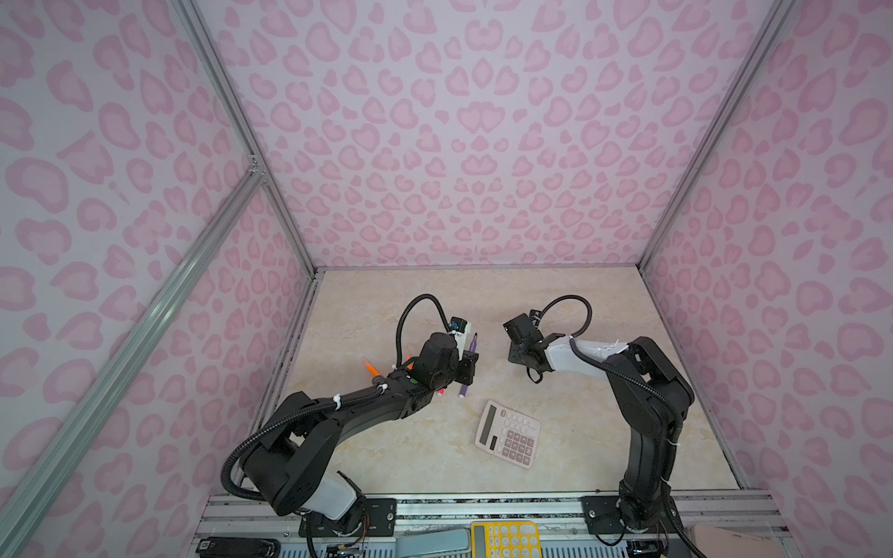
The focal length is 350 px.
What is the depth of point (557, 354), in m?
0.69
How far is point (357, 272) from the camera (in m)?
1.23
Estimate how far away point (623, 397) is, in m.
0.54
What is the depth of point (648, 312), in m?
1.11
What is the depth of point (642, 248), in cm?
121.1
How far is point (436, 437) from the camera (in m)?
0.86
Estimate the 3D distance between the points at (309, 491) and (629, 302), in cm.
103.7
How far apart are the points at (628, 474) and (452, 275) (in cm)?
78.0
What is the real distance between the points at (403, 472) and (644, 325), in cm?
81.7
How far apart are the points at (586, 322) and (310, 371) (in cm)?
74.6
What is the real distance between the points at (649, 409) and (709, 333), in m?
0.62
